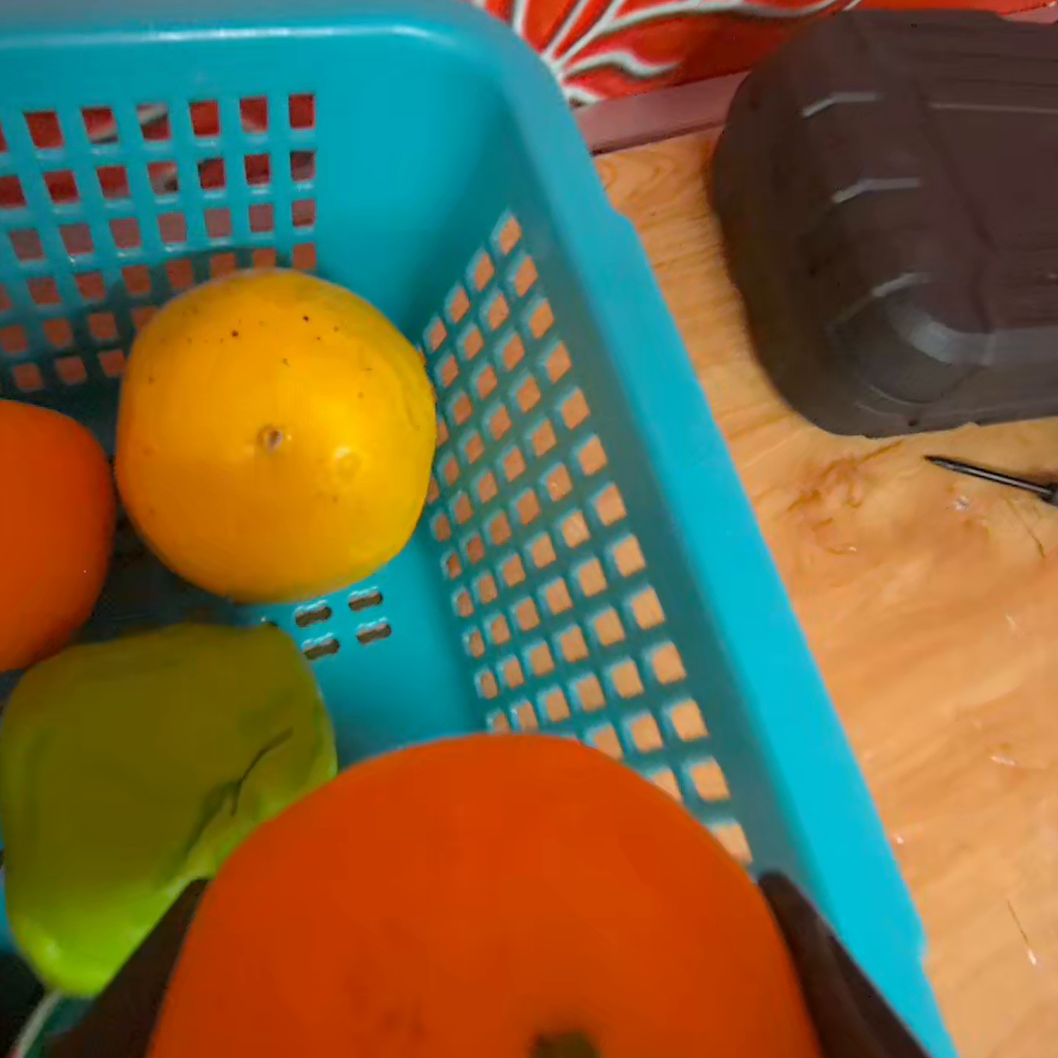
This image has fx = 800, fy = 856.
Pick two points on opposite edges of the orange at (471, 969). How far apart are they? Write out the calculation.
Actual span: about 5.2 cm
Edge pixels: (175, 969), (791, 969)
Apparent span = 791 - 175 = 616 px
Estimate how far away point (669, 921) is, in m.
0.07
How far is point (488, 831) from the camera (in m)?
0.07
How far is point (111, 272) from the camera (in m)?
0.20
